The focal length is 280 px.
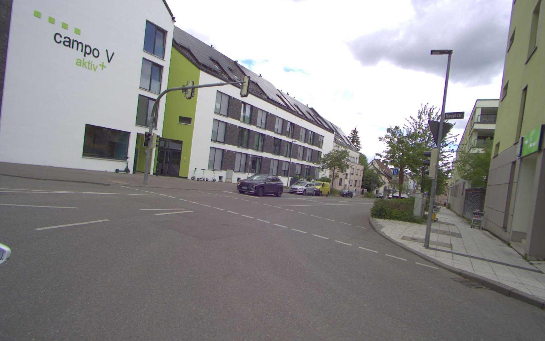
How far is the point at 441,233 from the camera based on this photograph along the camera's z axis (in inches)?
456

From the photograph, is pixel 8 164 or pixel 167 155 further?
pixel 167 155

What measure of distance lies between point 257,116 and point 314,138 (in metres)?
17.4

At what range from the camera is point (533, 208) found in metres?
8.73

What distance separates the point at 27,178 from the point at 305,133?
39370 millimetres

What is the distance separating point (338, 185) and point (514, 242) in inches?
1873

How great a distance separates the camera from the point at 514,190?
11328 millimetres

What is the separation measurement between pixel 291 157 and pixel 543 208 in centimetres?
3654

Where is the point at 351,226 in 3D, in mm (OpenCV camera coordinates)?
(3134, 1880, 11230)

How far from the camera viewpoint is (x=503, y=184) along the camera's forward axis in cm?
1343

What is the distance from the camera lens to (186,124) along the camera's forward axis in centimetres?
2743

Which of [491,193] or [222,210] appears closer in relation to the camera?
[222,210]

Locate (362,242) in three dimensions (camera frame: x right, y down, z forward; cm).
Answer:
(266, 184, 838)

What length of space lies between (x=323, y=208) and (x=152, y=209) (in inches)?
435

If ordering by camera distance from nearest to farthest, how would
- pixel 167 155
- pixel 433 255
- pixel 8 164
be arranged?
pixel 433 255
pixel 8 164
pixel 167 155

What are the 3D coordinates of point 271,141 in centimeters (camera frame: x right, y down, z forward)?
(-32, -494, 3902)

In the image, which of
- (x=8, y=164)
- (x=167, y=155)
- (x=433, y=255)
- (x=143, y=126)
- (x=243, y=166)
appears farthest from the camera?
(x=243, y=166)

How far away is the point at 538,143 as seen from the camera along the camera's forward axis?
8723 millimetres

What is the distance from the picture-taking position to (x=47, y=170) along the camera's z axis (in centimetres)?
1569

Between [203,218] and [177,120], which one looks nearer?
[203,218]

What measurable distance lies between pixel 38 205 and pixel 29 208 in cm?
39

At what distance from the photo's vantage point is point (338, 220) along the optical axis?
1267cm

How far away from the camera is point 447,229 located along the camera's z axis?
13.4m
